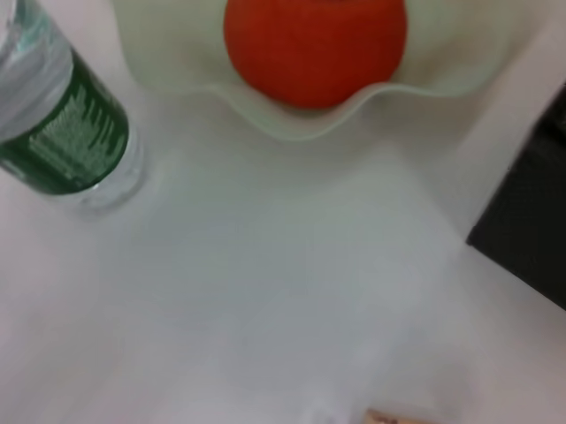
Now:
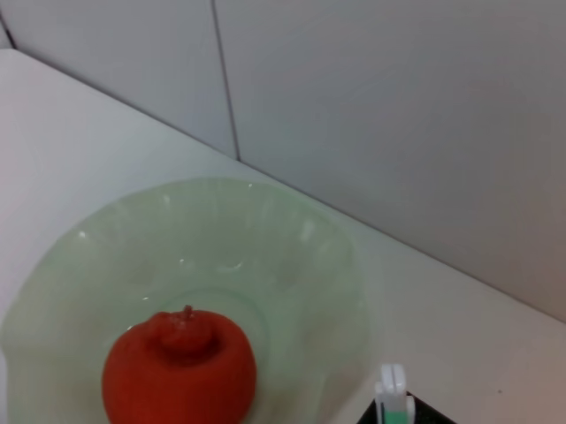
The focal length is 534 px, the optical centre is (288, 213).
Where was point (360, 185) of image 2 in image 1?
out of view
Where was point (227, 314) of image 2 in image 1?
out of view
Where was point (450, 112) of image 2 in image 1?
out of view
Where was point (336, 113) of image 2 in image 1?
out of view
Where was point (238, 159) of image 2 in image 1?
out of view
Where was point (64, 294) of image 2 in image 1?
out of view
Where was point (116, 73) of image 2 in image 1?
out of view
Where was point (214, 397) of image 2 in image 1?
[371, 37]
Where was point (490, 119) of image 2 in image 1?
out of view
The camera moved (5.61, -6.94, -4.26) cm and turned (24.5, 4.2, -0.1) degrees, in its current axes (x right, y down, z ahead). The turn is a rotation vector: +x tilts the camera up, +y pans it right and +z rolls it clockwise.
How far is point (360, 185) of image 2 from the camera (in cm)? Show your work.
In image 1: out of view, so can't triangulate
Depth ≈ 39.9 cm
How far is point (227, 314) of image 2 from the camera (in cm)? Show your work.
In image 1: out of view, so can't triangulate
Depth ≈ 37.7 cm
